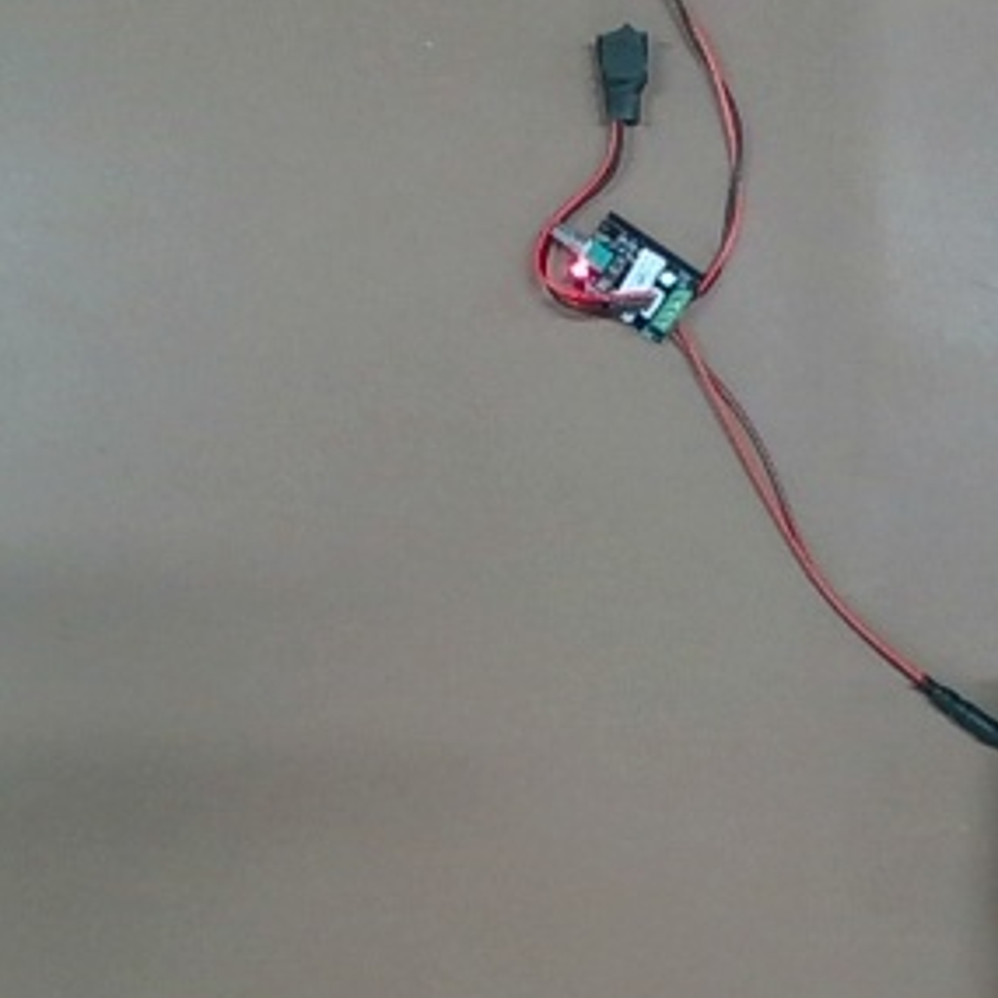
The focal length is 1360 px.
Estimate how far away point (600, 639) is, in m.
0.600
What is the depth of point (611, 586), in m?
0.597
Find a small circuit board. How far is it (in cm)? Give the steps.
Location: (628, 267)
Opposite edges: (588, 246), (684, 311)
Size in the image = sqrt((684 - 588)**2 + (311 - 246)**2) = 116 px
True size ~ 4.9 cm
Distance = focal length * true size / size in the image = 1360 * 4.9 / 116 = 57.4 cm
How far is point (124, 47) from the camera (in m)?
0.567
